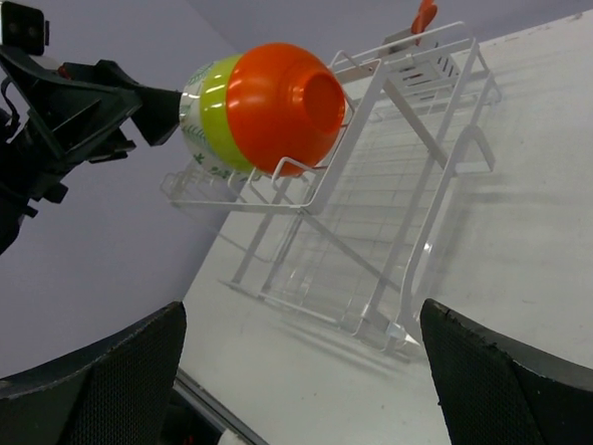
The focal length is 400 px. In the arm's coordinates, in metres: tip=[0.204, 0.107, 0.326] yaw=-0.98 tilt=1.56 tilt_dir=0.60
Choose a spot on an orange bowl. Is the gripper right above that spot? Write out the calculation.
Orange bowl: at (285, 99)
Where the gripper would land: (552, 444)
Gap right in the picture ≈ -0.033 m
Gap up in the picture ≈ 0.193 m
Picture right, in the arm's axes = (cos(yaw), sin(yaw)) = (cos(-0.98), sin(-0.98)) = (0.557, -0.830)
Picture up, in the arm's axes = (-sin(yaw), cos(yaw)) = (0.830, 0.557)
Move = gap right · picture right + gap up · picture up = -0.033 · (0.557, -0.830) + 0.193 · (0.830, 0.557) = (0.142, 0.135) m
New position = tip + move = (0.204, 0.107) + (0.142, 0.135) = (0.346, 0.242) m
Distance to move = √(0.142² + 0.135²) = 0.196 m
Lined up (within 0.02 m)? 0.196 ≥ 0.02, so no
